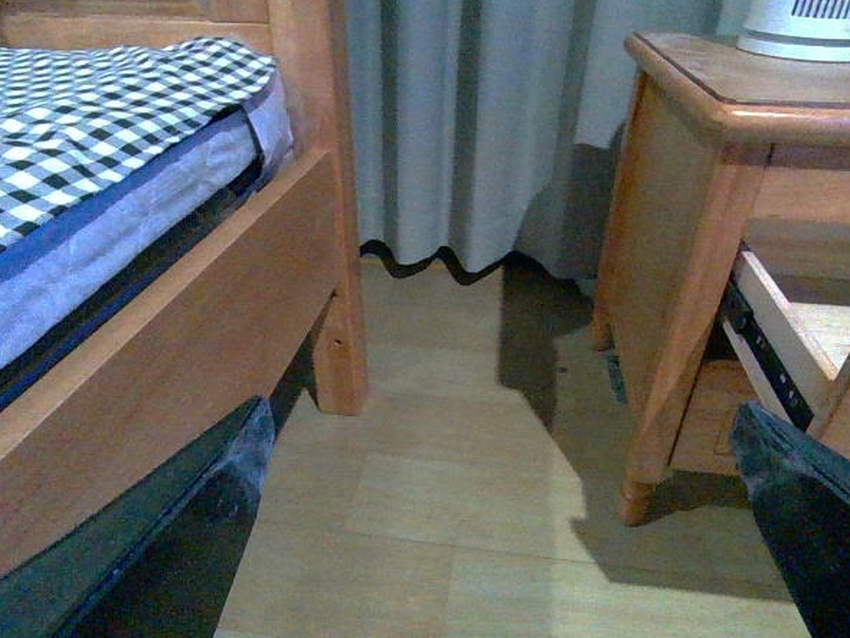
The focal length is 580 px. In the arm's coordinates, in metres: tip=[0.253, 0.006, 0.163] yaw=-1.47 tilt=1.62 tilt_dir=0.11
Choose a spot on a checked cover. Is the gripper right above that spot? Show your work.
Checked cover: at (104, 107)
Going straight down, the gripper lands: below the picture
Offset right in the picture ≈ -0.228 m
Offset up in the picture ≈ 0.298 m
Picture right, in the arm's axes = (cos(yaw), sin(yaw)) = (cos(-1.47), sin(-1.47)) = (0.101, -0.995)
Picture up, in the arm's axes = (-sin(yaw), cos(yaw)) = (0.995, 0.101)
Move = offset right · picture right + offset up · picture up = -0.228 · (0.101, -0.995) + 0.298 · (0.995, 0.101) = (0.273, 0.257) m
Goal = tip + move = (0.253, 0.006) + (0.273, 0.257) = (0.526, 0.263) m
Distance to move = √(0.273² + 0.257²) = 0.375 m
Lined up (within 0.02 m)? 0.375 ≥ 0.02, so no
